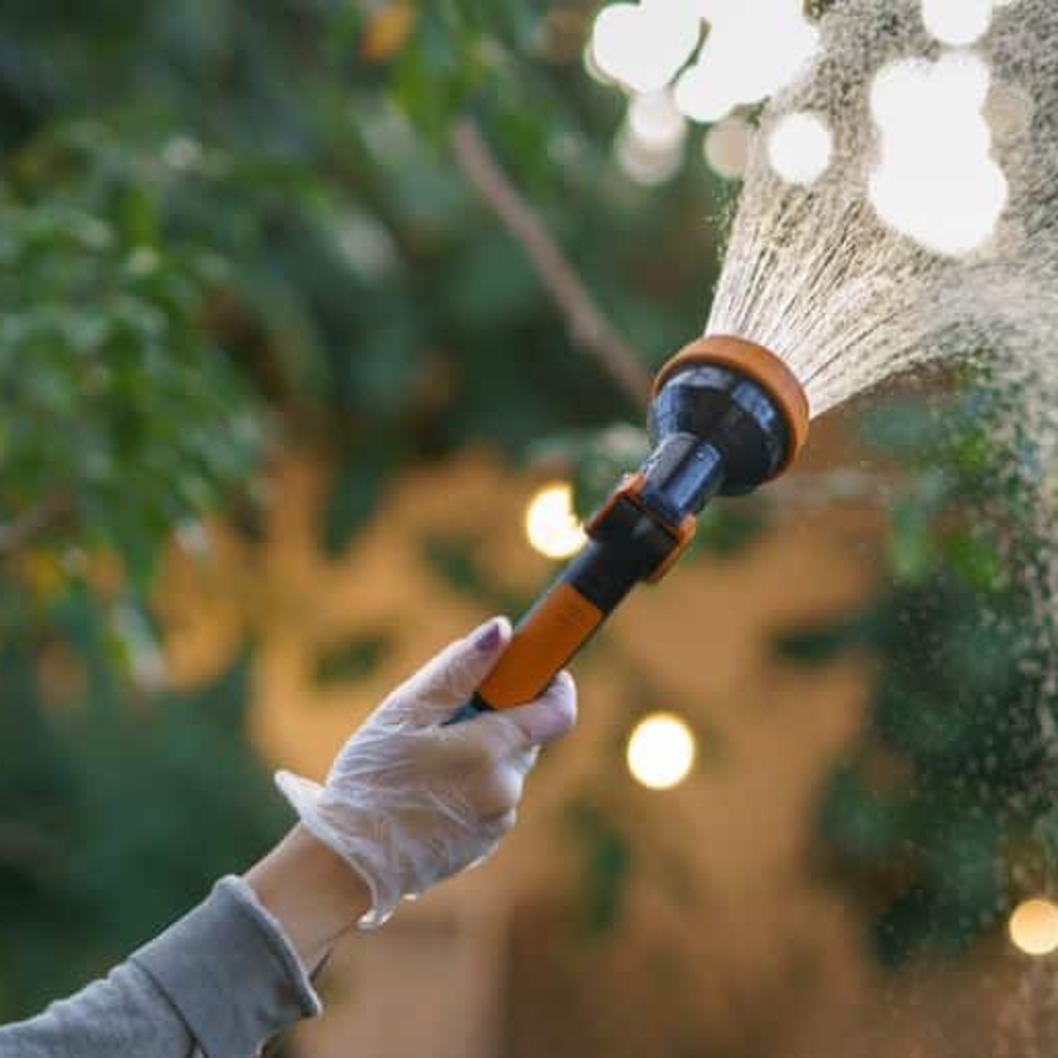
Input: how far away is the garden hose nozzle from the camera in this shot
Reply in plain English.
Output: The camera is 4.8ft from the garden hose nozzle.
